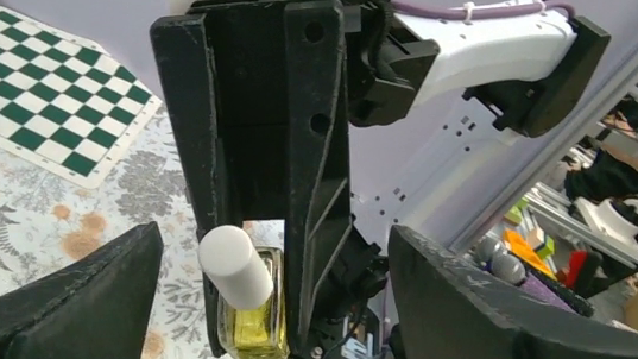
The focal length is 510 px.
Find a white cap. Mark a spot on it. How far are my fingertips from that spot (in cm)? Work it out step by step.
Where the fingertips would meet: pixel (269, 236), depth ≈ 14.9 cm
White cap: pixel (234, 268), depth ≈ 14.1 cm
Ahead = object depth - fingertip depth = 14.1 - 14.9 = -0.8 cm
Right of the fingertips ≈ -0.9 cm
Down from the fingertips ≈ 0.8 cm
Total distance = √(ahead² + right² + down²) = √((-0.8)² + (-0.9)² + 0.8²) = 1.4 cm
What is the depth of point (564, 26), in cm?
43.1
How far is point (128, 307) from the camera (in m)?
0.115
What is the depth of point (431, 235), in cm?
96.8
